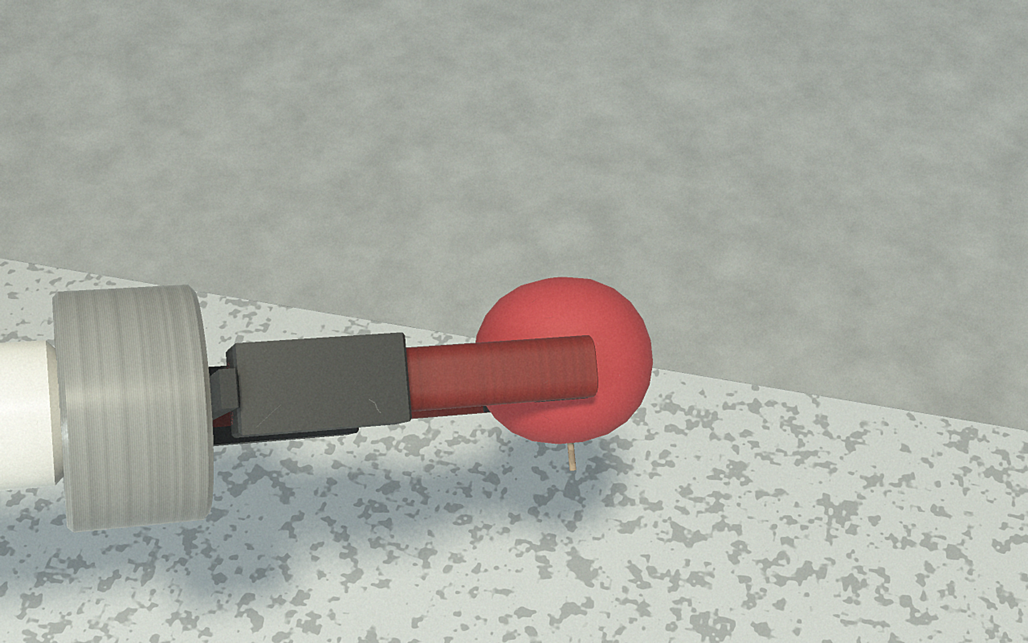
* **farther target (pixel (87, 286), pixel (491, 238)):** Pixel (491, 238)
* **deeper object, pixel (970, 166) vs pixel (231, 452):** Pixel (970, 166)
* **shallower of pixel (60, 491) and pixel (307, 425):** Pixel (307, 425)
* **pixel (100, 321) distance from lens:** 50.8 cm
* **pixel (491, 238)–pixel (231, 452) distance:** 103.1 cm
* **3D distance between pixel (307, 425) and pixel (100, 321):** 7.7 cm
